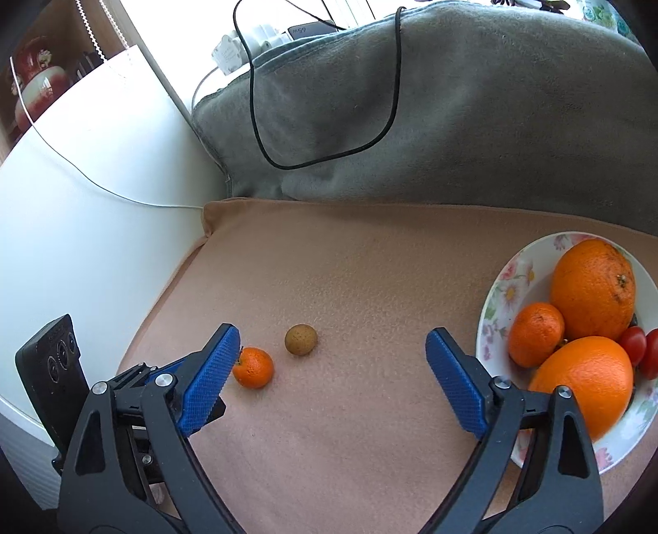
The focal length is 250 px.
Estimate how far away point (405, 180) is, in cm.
21.3
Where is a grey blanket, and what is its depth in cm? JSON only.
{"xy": [522, 108], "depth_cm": 11.0}
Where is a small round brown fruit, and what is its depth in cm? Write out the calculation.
Pixel: (300, 341)
Edge pixels: (284, 340), (317, 340)
Size in the image = 317 - 284 = 33 px
Actual size ≈ 2.7 cm
Depth = focal length × actual size / size in the image = 250 × 2.7 / 33 = 20.5 cm
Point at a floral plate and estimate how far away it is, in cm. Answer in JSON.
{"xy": [524, 280], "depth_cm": 14.2}
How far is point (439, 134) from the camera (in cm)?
16.0
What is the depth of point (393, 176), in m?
0.214
